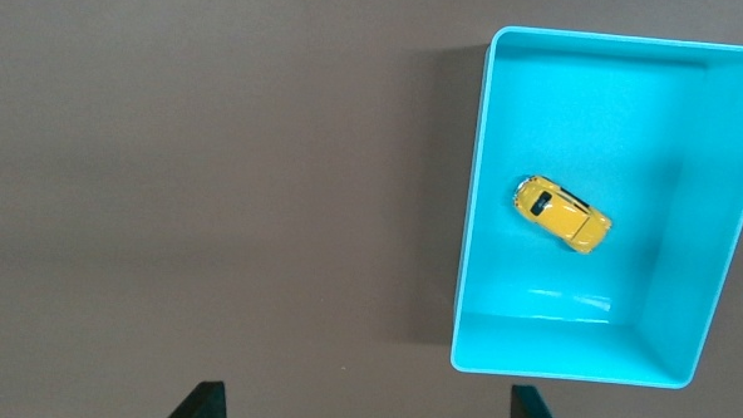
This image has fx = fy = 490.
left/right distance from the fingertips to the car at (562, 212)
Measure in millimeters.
Roughly 173 millimeters right.
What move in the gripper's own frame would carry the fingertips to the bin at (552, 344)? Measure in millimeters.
Move 170 millimeters right, 112 millimeters down and 334 millimeters forward.
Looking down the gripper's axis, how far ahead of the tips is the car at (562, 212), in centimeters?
It's 32.7 centimeters.
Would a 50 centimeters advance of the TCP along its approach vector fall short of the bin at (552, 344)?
nope
